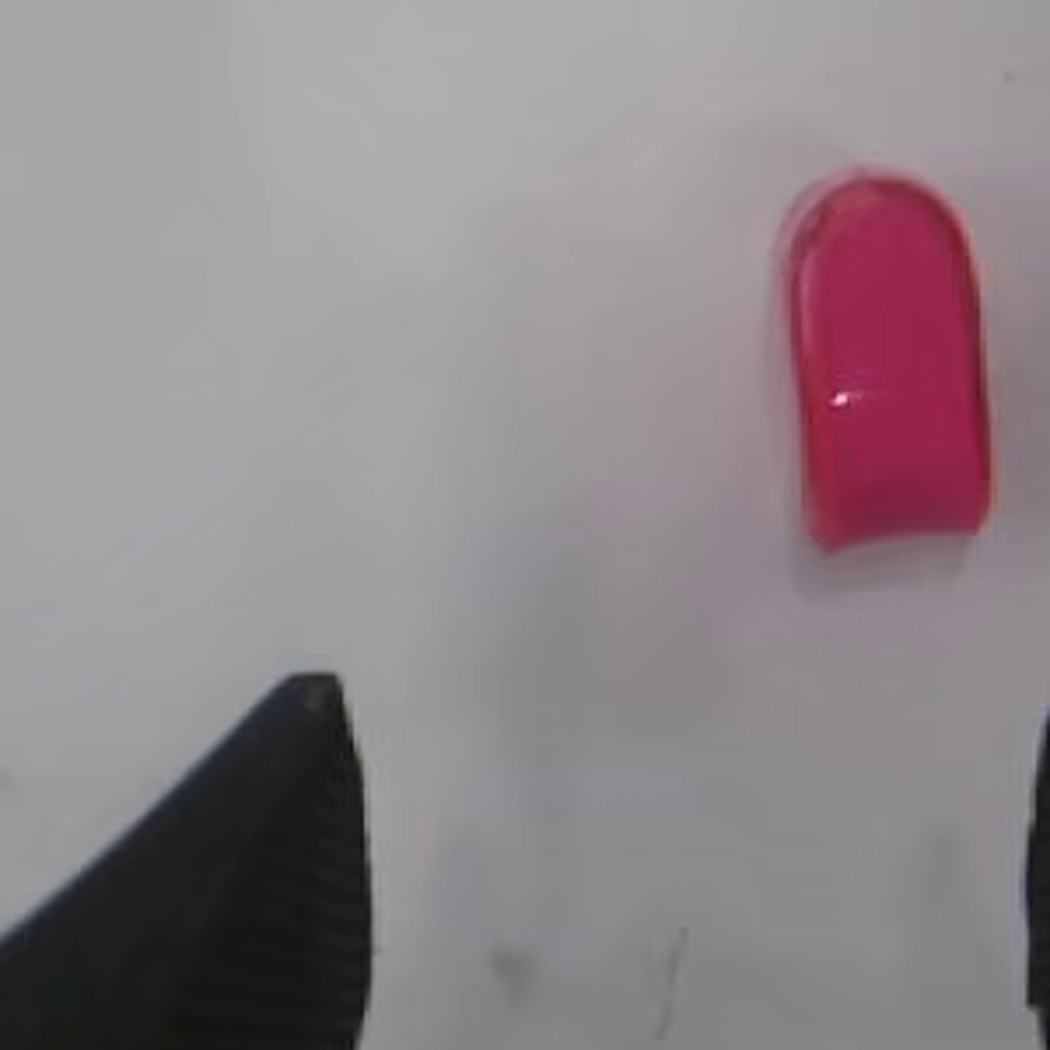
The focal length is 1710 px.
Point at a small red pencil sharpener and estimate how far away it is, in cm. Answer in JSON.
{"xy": [887, 316], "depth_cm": 17.0}
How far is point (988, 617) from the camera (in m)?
0.202
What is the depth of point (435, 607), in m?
0.203
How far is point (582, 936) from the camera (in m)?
0.200
